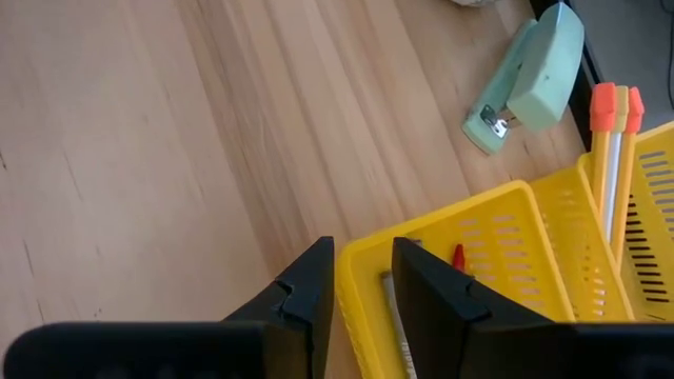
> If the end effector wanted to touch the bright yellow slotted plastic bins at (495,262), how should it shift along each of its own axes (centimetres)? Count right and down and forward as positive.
(+8.5, +5.6, +8.1)
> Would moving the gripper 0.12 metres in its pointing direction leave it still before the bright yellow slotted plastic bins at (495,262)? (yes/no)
no
